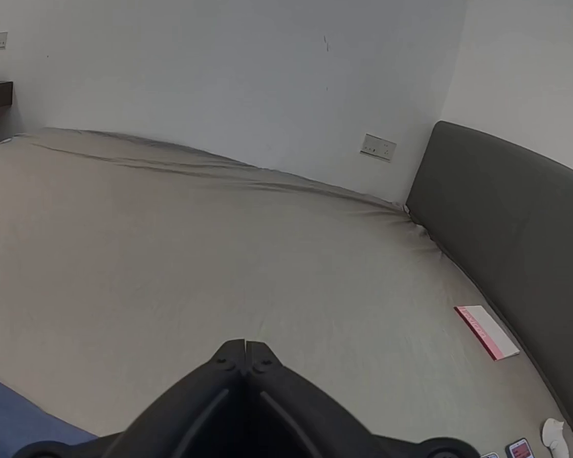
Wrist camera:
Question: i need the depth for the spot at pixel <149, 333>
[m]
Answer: 0.401

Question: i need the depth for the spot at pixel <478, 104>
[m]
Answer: 1.065

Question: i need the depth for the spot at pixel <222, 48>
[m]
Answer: 1.100

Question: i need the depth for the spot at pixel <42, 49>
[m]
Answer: 0.925

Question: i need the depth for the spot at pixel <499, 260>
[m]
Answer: 0.836

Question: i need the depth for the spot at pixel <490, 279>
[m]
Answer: 0.856

